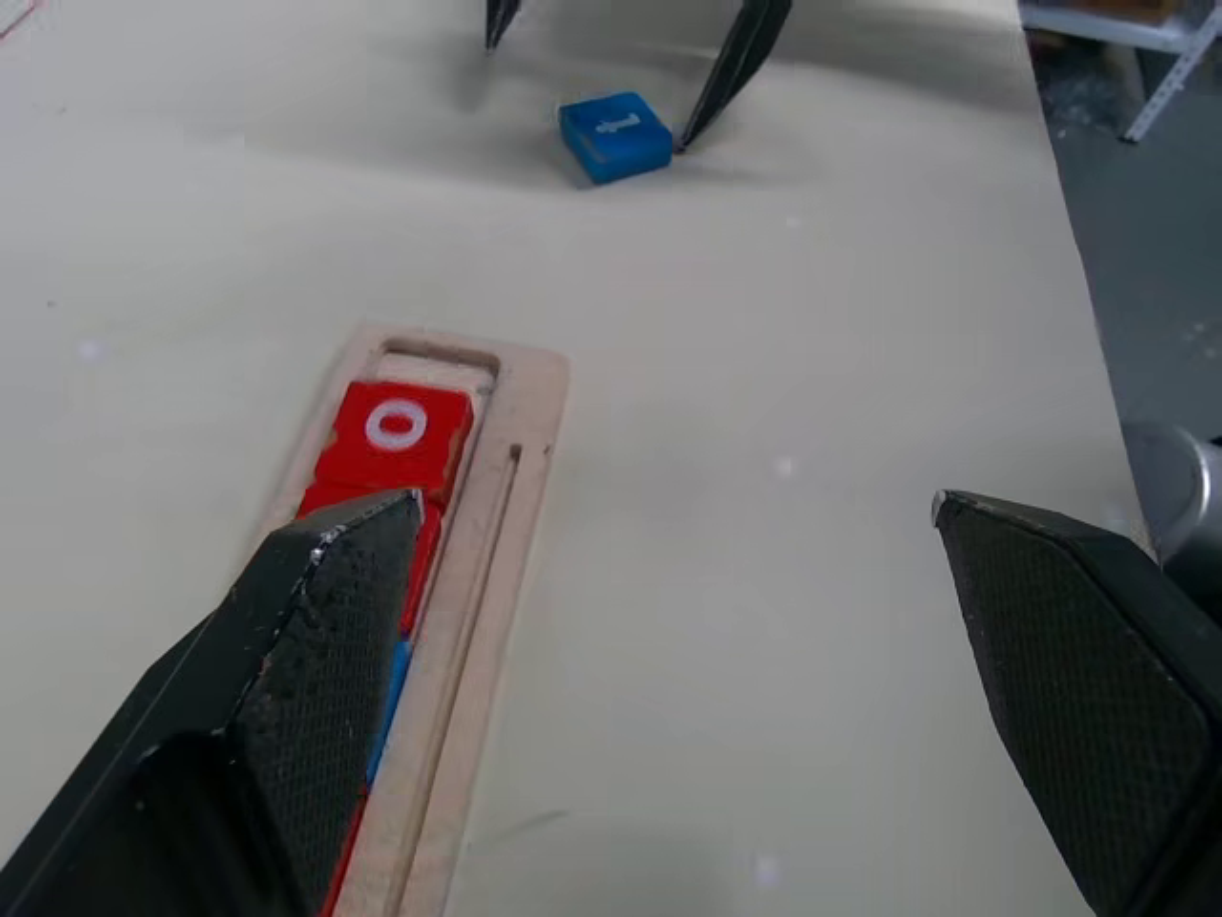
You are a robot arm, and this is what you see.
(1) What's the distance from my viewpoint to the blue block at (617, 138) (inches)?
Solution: 10 in
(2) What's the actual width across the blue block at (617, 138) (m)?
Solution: 0.03 m
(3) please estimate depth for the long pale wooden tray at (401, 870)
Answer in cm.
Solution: 14 cm
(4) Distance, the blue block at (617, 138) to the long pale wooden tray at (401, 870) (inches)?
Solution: 8 in
